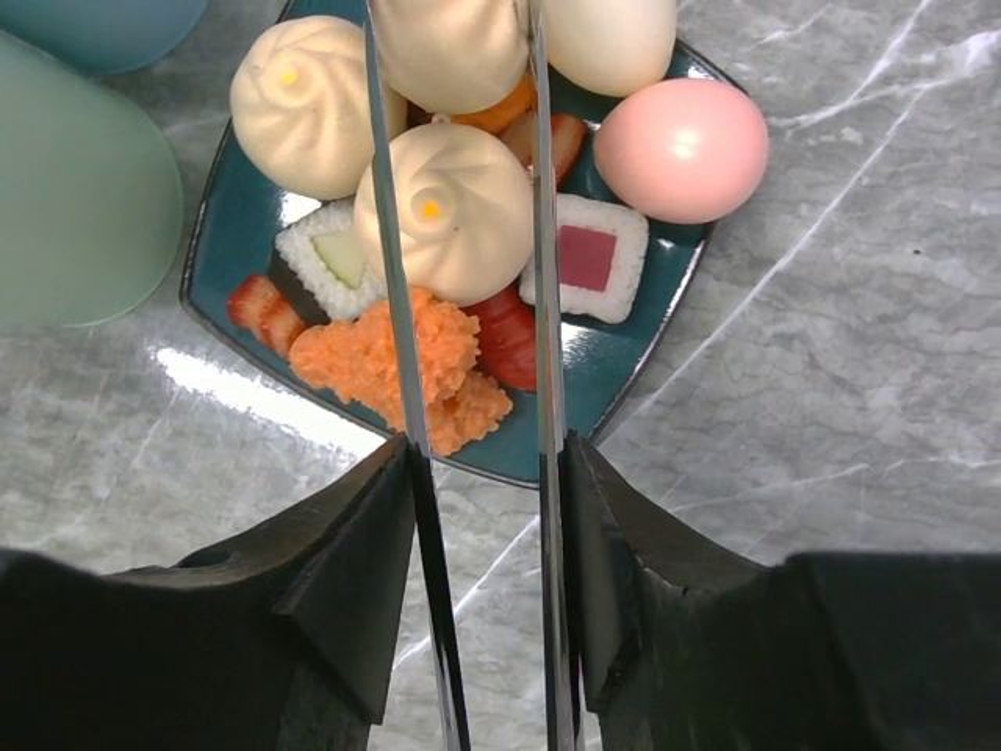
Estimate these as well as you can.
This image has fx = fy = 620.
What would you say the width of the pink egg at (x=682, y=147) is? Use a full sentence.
To grasp the pink egg at (x=682, y=147), the gripper must open about 0.057 m.
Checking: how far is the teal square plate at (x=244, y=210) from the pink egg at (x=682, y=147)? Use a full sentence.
The teal square plate at (x=244, y=210) and the pink egg at (x=682, y=147) sit about 0.166 m from each other.
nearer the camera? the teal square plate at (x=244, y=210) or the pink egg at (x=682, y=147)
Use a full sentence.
Out of the teal square plate at (x=244, y=210) and the pink egg at (x=682, y=147), closest to the camera is the pink egg.
